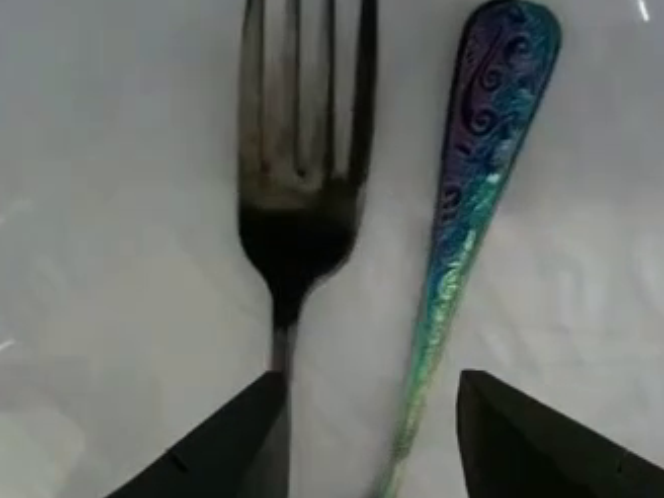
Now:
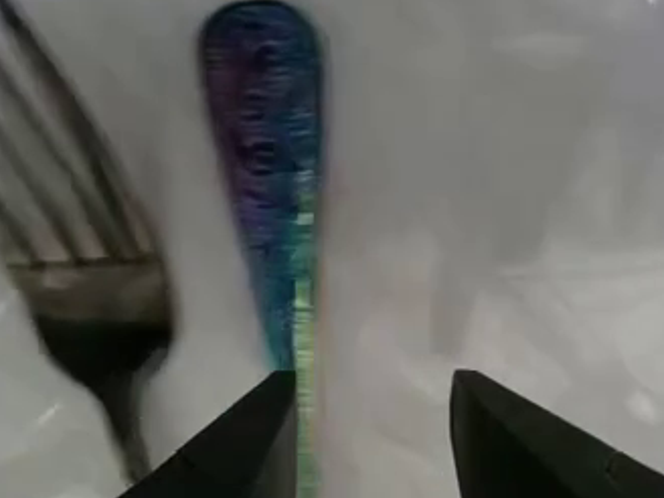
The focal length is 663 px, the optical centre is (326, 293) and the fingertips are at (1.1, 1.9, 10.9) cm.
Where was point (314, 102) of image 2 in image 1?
[540, 87]
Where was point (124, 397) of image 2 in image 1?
[296, 299]
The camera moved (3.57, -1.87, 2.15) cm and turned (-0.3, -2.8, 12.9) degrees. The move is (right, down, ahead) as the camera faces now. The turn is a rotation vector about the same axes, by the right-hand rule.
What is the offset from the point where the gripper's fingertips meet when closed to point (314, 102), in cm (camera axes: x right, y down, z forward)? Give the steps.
In image 1: (540, 87)
Lens distortion: small
Corrected for the turn = (540, 87) rotated by (0.3, 2.8, -12.9) degrees = (523, 33)
Shift in x = 523 - 314 = 209 px
Pixels from centre = 523 - 326 = 197 px
Depth = (focal length * move right - pixels from centre * move ahead) / shift = (663 * 3.57 - 197 * 2.15) / 209 = (2366.91 - 423.55) / 209 = 1943.36 / 209 = 9.3 cm
Right of the camera = (x - centre x) * depth / focal length = (314 - 326) * 9.3 / 663 = -0.2 cm
Down from the camera = (y - centre y) * depth / focal length = (102 - 293) * 9.3 / 663 = -2.7 cm
From the fingertips = (right, down, depth) - fingertips = (-0.2, -2.7, 9.3) - (1.1, 1.9, 10.9) = (-1.3, -4.6, -1.6) cm
Would the fingertips close on that exact spot? no
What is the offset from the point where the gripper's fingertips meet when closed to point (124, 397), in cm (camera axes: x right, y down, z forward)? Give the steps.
In image 1: (296, 299)
Lens distortion: small
Corrected for the turn = (296, 299) rotated by (0.3, 2.8, -12.9) degrees = (330, 298)
Shift in x = 330 - 124 = 206 px
Pixels from centre = 330 - 326 = 4 px
Depth = (focal length * move right - pixels from centre * move ahead) / shift = (663 * 3.57 - 4 * 2.15) / 206 = (2366.91 - 8.6) / 206 = 2358.31 / 206 = 11.4 cm
Right of the camera = (x - centre x) * depth / focal length = (124 - 326) * 11.4 / 663 = -3.5 cm
Down from the camera = (y - centre y) * depth / focal length = (397 - 293) * 11.4 / 663 = 1.8 cm
From the fingertips = (right, down, depth) - fingertips = (-3.5, 1.8, 11.4) - (1.1, 1.9, 10.9) = (-4.6, -0.1, 0.5) cm
Would the fingertips close on that exact spot? maybe
